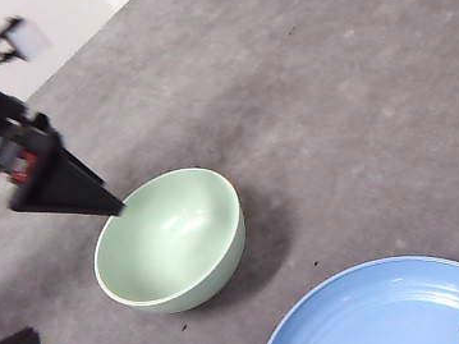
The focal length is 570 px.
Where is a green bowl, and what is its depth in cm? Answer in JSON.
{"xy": [169, 252], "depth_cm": 53.2}
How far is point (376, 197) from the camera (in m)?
0.482
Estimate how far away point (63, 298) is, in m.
0.559
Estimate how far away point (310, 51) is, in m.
0.638
